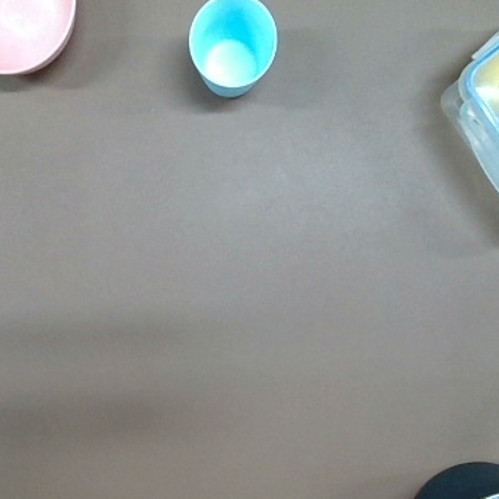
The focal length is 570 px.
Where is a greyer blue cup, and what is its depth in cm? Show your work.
Position in the image: (233, 31)
Opposite edges: (196, 63), (274, 21)
Apparent size = sqrt((274 - 196)^2 + (63 - 21)^2) = 89 px
Physical size: about 7.9 cm
Depth = focal length * physical size / apparent size = 570 * 7.9 / 89 = 50.6 cm
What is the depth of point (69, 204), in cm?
58.7
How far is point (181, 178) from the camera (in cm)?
58.1
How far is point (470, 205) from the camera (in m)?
0.580
